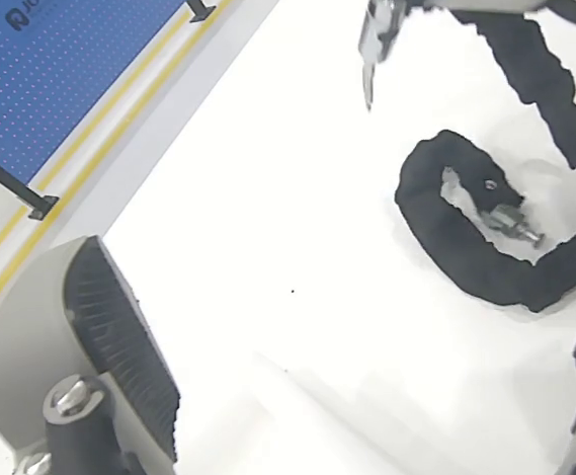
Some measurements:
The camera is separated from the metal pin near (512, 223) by 11 in.
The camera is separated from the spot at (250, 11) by 105 in.
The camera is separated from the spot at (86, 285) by 4 in.
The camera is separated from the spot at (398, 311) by 11 in.
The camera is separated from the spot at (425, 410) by 10 in.
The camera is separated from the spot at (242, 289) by 14 in.
